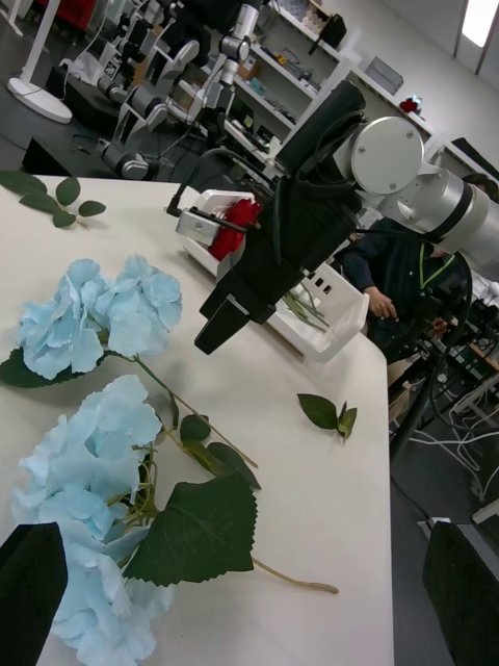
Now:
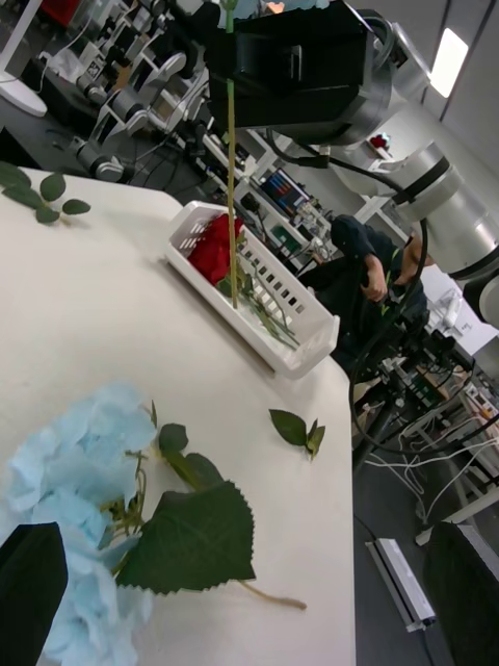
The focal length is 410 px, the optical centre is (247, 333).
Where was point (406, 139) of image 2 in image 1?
[439, 101]
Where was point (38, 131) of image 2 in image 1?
[65, 137]
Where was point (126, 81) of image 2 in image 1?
[142, 76]
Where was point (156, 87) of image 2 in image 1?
[172, 79]
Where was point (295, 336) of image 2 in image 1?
[325, 318]
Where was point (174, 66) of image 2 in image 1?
[187, 54]
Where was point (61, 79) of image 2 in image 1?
[83, 83]
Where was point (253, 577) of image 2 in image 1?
[251, 567]
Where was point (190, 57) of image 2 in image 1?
[203, 43]
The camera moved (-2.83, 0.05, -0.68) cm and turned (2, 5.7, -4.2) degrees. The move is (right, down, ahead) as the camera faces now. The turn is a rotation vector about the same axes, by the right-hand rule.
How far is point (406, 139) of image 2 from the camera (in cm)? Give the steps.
In image 1: (439, 101)
Lens distortion: small
Without the rotation = (439, 101) rotated by (-2, -5.7, 4.2) degrees = (403, 141)
Disparity in x = 403 - 406 = -3 px, too small to triangulate
Depth by eye: about 518.3 cm
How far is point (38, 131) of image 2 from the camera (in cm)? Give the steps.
In image 1: (65, 137)
Lens distortion: small
Without the rotation = (65, 137) rotated by (-2, -5.7, 4.2) degrees = (33, 131)
Disparity in x = 33 - 38 = -5 px, too small to triangulate
Depth by eye: about 279.6 cm
